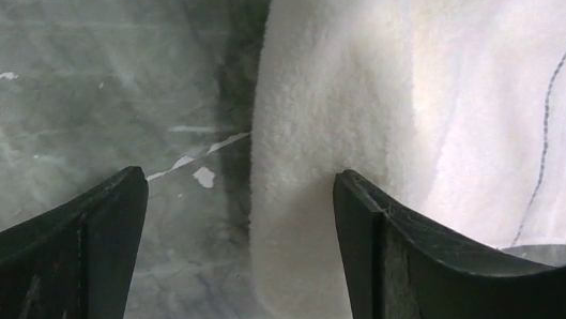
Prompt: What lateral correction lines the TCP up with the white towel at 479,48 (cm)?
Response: right: 9.8

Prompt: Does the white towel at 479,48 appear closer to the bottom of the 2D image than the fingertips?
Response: no

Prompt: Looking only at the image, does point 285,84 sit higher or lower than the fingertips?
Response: higher

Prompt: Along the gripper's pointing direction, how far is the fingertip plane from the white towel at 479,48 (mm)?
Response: 65

